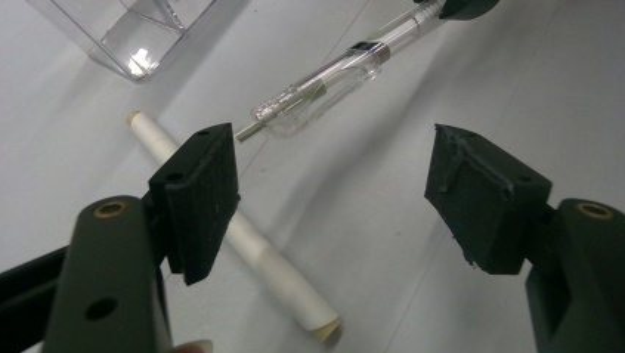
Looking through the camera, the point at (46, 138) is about 19 centimeters away.
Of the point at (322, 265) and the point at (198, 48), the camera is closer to the point at (322, 265).
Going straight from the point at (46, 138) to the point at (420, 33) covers 21 centimeters.
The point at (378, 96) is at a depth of 16 centimeters.
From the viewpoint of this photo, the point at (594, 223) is 6 centimeters away.
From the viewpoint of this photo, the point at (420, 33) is 12 centimeters away.
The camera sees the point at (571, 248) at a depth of 6 centimeters.
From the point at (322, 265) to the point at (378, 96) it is 9 centimeters.
